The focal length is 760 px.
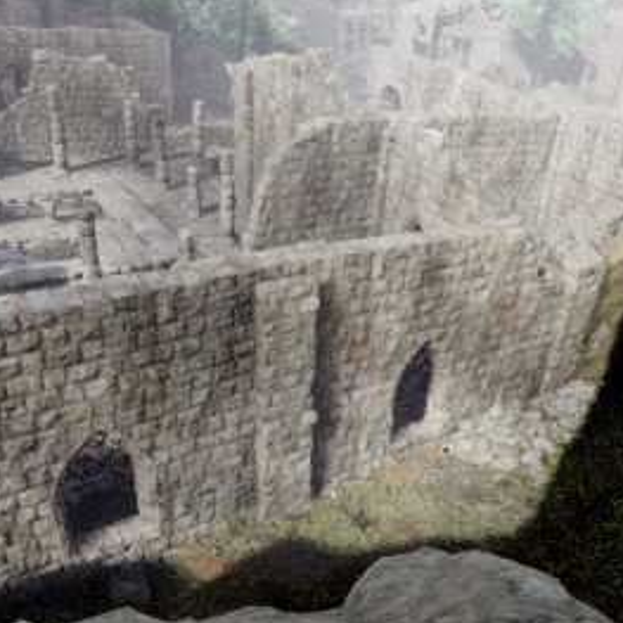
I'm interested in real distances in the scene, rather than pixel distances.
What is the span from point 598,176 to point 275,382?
21056 millimetres

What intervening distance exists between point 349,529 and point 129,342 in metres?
6.91

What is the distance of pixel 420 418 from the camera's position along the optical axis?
22997mm

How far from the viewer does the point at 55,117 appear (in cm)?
3976

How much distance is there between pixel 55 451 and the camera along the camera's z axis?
15.2 metres

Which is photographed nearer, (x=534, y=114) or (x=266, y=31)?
(x=534, y=114)

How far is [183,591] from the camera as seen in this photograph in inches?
656

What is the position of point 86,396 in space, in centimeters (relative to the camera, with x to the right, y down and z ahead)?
(-409, 167, 1502)

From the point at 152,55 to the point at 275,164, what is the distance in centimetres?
3287

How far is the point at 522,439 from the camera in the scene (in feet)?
68.9

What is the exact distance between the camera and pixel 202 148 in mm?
44150

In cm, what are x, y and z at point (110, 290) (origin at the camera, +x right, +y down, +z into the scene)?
(-352, -30, 1474)

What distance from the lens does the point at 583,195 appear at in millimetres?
32601

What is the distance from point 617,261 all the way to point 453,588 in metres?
19.1

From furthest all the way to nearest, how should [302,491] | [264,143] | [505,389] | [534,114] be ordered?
[264,143]
[534,114]
[505,389]
[302,491]

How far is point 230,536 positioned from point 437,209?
45.3 ft

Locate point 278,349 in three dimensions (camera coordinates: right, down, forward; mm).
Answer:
(-628, 865, 16609)

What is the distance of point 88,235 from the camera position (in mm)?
27574

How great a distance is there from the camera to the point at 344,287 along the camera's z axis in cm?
1731

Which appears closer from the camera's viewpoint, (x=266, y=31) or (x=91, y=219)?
(x=91, y=219)

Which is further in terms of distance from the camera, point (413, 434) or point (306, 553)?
point (413, 434)

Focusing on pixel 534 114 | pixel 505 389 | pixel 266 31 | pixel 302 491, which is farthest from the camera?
pixel 266 31

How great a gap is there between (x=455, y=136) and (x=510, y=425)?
43.4ft
